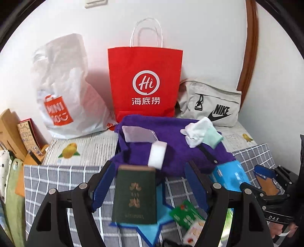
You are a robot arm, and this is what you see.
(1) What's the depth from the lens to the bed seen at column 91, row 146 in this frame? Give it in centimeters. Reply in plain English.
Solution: The bed seen at column 91, row 146 appears at a camera distance of 34.2 centimeters.
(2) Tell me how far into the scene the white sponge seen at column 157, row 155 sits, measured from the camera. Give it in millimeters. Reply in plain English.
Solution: The camera is separated from the white sponge seen at column 157, row 155 by 240 millimeters.
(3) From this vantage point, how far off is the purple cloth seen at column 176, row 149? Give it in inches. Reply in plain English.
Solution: The z-distance from the camera to the purple cloth seen at column 176, row 149 is 13.6 inches.
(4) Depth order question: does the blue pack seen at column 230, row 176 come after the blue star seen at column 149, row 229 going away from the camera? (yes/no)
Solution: Yes.
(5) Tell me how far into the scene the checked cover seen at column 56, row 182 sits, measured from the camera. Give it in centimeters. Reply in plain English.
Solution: The checked cover seen at column 56, row 182 appears at a camera distance of 21.9 centimeters.
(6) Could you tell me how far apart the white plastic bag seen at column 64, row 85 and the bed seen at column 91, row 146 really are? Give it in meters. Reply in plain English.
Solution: The distance of the white plastic bag seen at column 64, row 85 from the bed seen at column 91, row 146 is about 0.206 meters.
